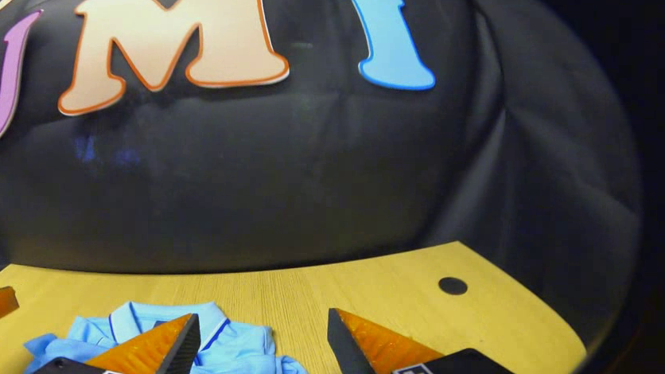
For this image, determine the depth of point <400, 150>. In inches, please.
about 17.1 in

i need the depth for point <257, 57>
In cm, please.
about 30.9 cm

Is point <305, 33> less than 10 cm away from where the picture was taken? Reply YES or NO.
NO

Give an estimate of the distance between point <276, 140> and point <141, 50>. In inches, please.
about 10.2 in

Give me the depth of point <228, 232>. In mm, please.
about 359 mm

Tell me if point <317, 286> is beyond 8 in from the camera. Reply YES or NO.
YES

